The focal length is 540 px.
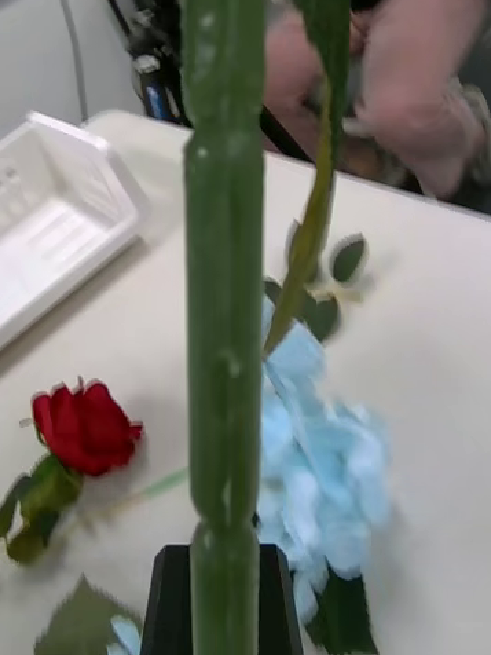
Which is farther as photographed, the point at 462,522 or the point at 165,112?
the point at 165,112

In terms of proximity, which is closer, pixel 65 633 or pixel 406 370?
pixel 65 633

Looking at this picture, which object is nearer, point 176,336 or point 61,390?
point 61,390

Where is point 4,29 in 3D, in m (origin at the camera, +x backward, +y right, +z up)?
(-1.951, -0.929, 1.153)

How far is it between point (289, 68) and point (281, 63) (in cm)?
2.2

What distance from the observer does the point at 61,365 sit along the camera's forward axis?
542 millimetres

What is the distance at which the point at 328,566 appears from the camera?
29.9cm

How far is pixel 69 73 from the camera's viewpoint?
216.6 centimetres

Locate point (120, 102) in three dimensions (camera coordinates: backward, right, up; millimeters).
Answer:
(-2353, -566, 1020)

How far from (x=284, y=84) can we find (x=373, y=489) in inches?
48.69

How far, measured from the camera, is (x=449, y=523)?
324 mm

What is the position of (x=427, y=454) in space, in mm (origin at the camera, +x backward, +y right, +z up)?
(-354, 114, -80)

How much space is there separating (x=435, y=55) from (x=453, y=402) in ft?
3.282

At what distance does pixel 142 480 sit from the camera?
0.418 metres

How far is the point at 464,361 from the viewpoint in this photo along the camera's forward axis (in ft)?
1.265

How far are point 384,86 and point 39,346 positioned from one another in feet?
3.078

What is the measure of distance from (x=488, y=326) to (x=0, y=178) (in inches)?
25.52

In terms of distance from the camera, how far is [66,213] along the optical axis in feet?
2.412

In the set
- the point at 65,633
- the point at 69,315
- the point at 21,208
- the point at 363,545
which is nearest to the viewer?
the point at 363,545

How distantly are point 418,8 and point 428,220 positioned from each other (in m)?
0.880

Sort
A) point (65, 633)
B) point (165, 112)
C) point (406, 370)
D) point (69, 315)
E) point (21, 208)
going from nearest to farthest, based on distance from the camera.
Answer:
point (65, 633)
point (406, 370)
point (69, 315)
point (21, 208)
point (165, 112)

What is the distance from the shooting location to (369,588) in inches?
12.49

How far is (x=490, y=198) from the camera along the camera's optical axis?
1452 millimetres
